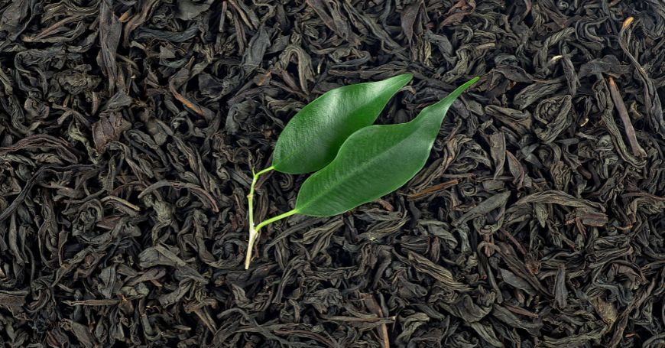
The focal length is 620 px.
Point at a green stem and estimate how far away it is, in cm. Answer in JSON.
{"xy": [251, 213], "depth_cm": 18.4}
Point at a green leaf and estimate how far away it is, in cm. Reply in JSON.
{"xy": [374, 163], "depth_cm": 17.3}
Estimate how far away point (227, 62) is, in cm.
19.2
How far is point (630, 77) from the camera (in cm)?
19.8
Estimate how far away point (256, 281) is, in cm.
19.3
